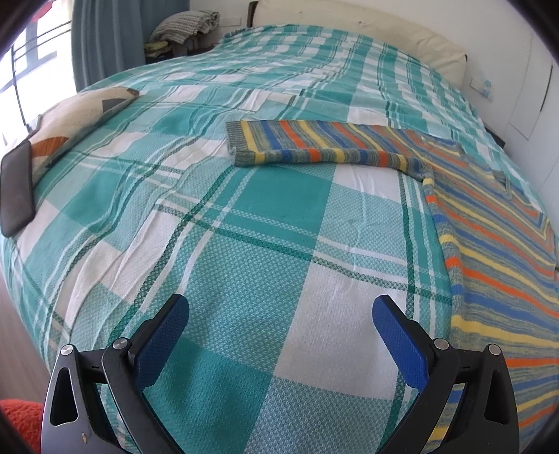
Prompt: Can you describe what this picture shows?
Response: A bed with a green and white checked cover has a multicoloured striped cloth lying across it, with dark gripper fingers at the bottom edge and windows in the background.

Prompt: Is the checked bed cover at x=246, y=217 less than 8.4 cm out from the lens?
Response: no

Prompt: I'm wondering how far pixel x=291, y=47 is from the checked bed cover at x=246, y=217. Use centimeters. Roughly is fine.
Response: 135 cm

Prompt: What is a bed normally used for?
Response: It is used for sleeping or resting on.

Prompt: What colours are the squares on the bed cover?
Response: Green and white

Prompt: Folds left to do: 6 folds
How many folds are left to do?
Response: There are 6 folds left to do.

